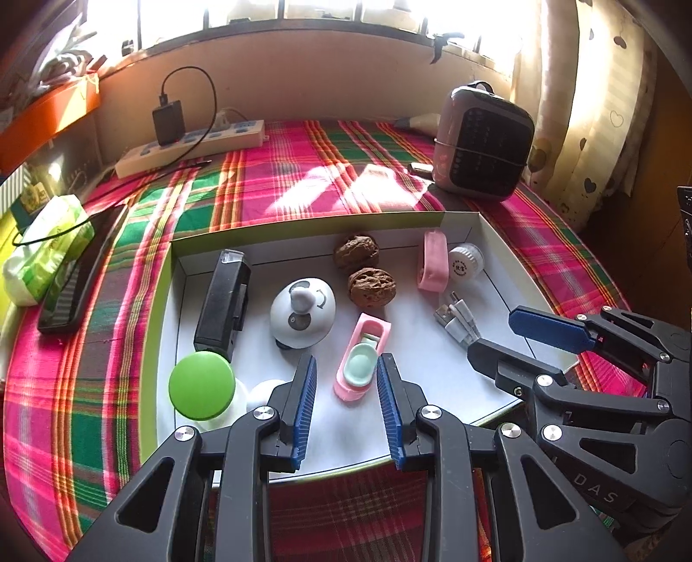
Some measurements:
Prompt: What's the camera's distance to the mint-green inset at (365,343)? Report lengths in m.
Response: 0.131

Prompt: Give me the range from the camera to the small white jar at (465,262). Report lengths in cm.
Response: 17.5

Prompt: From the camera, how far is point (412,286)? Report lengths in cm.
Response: 18.5

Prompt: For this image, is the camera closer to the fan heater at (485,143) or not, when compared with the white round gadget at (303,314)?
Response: nope

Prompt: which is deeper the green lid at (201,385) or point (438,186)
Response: point (438,186)

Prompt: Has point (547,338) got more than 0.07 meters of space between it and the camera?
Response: yep

